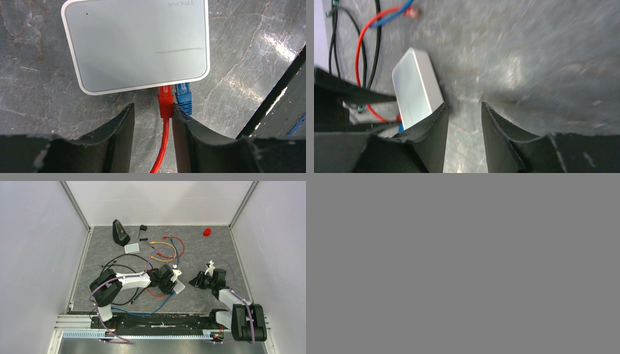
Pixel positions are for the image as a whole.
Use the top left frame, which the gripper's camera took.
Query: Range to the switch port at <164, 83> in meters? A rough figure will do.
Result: 0.12 m
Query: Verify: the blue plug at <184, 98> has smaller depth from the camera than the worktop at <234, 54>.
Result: yes
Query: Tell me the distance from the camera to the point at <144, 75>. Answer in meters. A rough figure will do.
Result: 0.12 m
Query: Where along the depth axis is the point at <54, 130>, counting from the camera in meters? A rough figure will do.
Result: 0.15 m
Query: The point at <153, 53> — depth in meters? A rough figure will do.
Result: 0.12 m
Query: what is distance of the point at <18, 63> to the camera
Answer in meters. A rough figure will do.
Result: 0.13 m
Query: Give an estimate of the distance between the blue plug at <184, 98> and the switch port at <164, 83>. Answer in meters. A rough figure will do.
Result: 0.03 m
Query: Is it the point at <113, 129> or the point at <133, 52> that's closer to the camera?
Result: the point at <113, 129>
